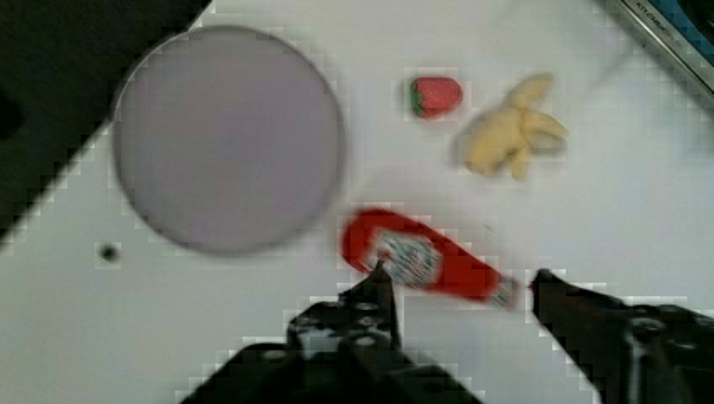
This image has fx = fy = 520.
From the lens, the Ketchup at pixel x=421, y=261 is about 21.7 inches away.
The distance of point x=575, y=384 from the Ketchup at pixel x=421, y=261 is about 8.9 inches.
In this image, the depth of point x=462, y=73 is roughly 23.0 inches.
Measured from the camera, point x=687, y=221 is 23.4 inches away.
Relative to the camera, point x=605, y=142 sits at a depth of 23.3 inches.
